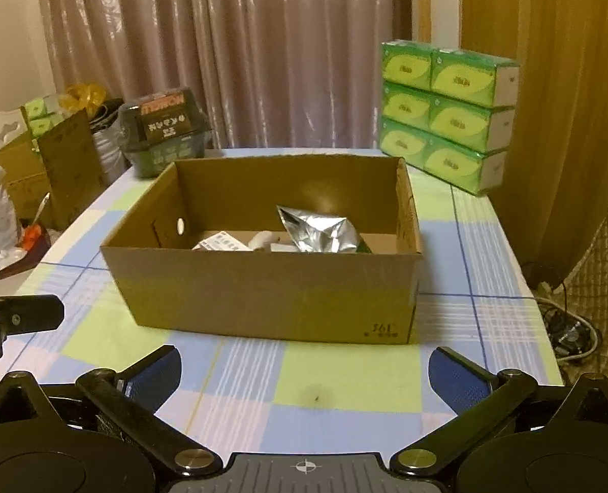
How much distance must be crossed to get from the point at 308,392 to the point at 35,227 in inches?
48.64

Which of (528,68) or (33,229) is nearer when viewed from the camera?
(528,68)

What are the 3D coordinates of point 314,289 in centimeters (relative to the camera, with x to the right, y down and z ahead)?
(1.0, 4.1, 36.1)

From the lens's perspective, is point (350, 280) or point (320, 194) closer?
point (350, 280)

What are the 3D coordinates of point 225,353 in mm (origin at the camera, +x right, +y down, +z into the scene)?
(-87, 119, 408)

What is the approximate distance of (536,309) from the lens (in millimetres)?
415

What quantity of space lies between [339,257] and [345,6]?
1.429 m

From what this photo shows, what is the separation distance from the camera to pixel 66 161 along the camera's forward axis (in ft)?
4.042

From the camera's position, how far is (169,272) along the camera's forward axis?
375 millimetres

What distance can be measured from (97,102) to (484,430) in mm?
1911

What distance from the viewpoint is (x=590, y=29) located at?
0.549 metres

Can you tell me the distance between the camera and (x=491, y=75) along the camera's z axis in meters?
0.508

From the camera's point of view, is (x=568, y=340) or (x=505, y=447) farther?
(x=568, y=340)

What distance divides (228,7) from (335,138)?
77.9 cm

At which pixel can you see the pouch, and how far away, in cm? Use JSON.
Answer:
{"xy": [318, 232], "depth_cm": 46.1}

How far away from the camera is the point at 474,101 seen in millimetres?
557

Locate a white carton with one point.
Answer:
(222, 243)

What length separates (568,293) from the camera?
33.16 inches

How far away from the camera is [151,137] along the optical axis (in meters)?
0.730
